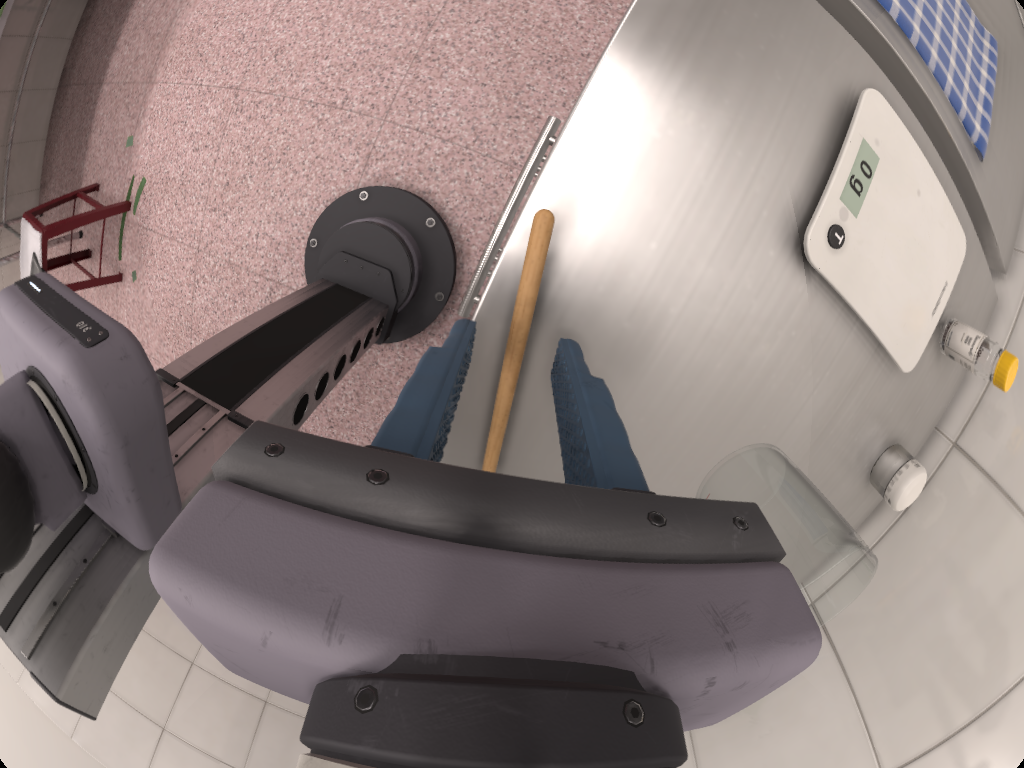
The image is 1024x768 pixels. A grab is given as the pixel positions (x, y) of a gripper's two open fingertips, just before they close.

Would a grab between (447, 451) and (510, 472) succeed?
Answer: No

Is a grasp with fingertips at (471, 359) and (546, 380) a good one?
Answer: Yes

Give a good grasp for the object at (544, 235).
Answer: [[488, 348], [538, 357]]

